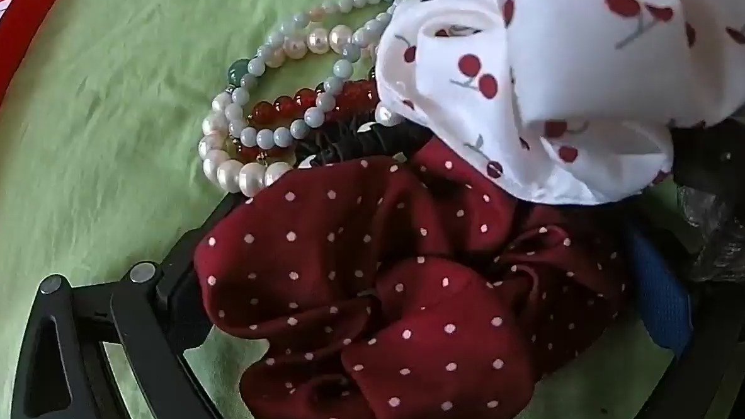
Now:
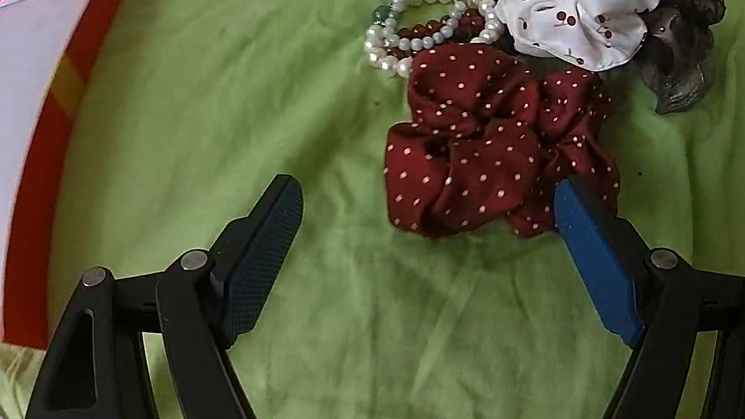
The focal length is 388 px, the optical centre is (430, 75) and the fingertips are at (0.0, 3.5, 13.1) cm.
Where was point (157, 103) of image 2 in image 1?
[20, 170]
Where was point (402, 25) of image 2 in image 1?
[260, 98]
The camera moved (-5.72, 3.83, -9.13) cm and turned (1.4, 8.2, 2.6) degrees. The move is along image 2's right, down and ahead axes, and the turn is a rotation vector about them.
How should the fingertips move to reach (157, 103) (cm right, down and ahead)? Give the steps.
Match in image 1: (20, 170)
Lens distortion: too large to triangulate
Depth by eye ~ 15.8 cm
Right of the camera ~ -13.6 cm
Down from the camera ~ 1.3 cm
From the fingertips = (right, down, depth) - fingertips = (-13.6, 1.3, 15.8) - (0.0, 3.5, 13.1) = (-13.6, -2.2, 2.7) cm
Would the fingertips close on that exact spot? no
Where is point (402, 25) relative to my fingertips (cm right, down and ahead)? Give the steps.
Match in image 1: (260, 98)
Lens distortion: small
With the camera's turn undone = (260, 98) rotated by (-1.4, -8.2, -2.6) degrees = (190, 119)
Parallax in x = 190 - 402 = -212 px
Pixels from centre = 190 - 430 = -240 px
Depth = (focal length * move right - pixels from centre * move ahead) / parallax = (388 * (-5.72) - (-240) * (-9.13)) / (-212) = (-2219.36 - 2191.2) / (-212) = -4410.56 / (-212) = 20.8 cm
Right of the camera = (x - centre x) * depth / focal length = (402 - 430) * 20.8 / 388 = -1.5 cm
Down from the camera = (y - centre y) * depth / focal length = (25 - 75) * 20.8 / 388 = -2.7 cm
From the fingertips = (right, down, depth) - fingertips = (-1.5, -2.7, 20.8) - (0.0, 3.5, 13.1) = (-1.5, -6.2, 7.7) cm
Would the fingertips close on that exact spot? no
